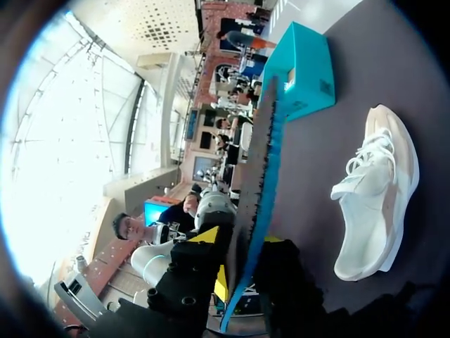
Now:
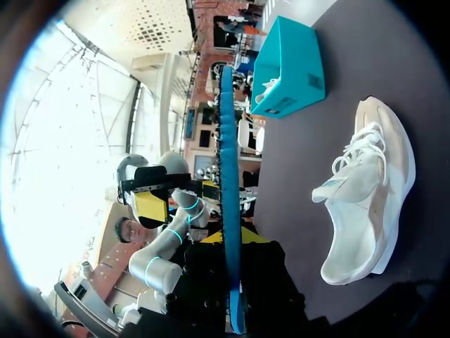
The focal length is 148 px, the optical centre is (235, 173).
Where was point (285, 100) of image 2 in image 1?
[296, 104]
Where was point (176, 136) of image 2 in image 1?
[177, 136]
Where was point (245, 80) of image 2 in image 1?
[250, 84]
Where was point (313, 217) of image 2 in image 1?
[319, 217]
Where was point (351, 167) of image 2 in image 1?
[365, 166]
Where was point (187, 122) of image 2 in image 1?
[189, 122]
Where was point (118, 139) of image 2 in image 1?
[119, 135]
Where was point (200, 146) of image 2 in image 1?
[200, 147]
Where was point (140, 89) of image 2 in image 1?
[144, 87]
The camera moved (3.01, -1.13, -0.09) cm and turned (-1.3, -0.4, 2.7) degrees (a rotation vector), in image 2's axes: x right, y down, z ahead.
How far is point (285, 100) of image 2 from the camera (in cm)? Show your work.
In image 1: (296, 104)
Lens distortion: too large to triangulate
Depth: about 40.7 cm
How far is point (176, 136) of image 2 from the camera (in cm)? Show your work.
In image 1: (177, 136)
Lens distortion: too large to triangulate
Depth: about 719.5 cm
